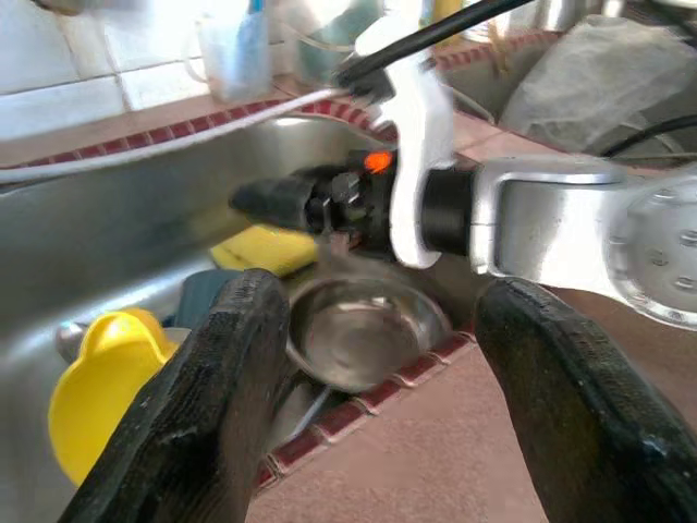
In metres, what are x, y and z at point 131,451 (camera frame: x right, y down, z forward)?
(-0.028, 0.024, 0.056)

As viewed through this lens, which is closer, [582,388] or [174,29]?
[582,388]

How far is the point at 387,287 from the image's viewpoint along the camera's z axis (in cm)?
43.9

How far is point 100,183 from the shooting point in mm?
370

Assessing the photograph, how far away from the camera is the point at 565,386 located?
68 millimetres

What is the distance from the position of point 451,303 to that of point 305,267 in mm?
170

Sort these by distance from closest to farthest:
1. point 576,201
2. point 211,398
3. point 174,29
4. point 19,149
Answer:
point 211,398 < point 576,201 < point 19,149 < point 174,29

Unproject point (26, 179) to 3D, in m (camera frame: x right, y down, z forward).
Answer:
(-0.251, -0.062, 0.340)

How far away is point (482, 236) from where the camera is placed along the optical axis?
20.2 cm

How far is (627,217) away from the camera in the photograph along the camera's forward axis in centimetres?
16.5

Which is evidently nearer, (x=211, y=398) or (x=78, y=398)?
(x=211, y=398)

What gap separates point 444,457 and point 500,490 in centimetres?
2.0

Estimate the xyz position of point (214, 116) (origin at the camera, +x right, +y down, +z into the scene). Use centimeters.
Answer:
(-13.2, -13.9, 42.4)

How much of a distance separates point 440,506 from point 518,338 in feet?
0.288

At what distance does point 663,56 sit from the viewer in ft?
1.725

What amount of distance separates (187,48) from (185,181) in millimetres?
141

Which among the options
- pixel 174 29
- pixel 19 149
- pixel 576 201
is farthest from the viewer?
pixel 174 29

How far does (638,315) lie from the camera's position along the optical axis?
202 millimetres

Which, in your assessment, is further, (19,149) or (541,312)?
(19,149)

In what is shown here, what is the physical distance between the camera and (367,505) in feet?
0.474

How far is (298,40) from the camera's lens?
1.348 feet

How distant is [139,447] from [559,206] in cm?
17.4

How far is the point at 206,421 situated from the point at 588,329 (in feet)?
0.204
